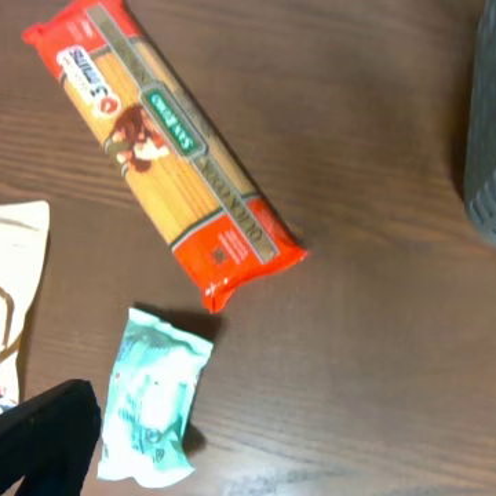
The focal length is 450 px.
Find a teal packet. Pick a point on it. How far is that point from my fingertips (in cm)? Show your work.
Where the fingertips would meet: at (305, 407), depth ≈ 9.5 cm
Teal packet: at (164, 353), depth ≈ 32.4 cm
Forward = object depth - fingertip depth = 32.4 - 9.5 = 22.9 cm
Right of the fingertips ≈ -10.4 cm
Down from the fingertips ≈ 4.2 cm
Straight-line distance = sqrt(forward^2 + right^2 + down^2) = sqrt(22.9^2 + (-10.4)^2 + 4.2^2) = 25.5 cm
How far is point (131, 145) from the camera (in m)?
0.36
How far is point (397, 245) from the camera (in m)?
0.38
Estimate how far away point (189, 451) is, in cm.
34.9
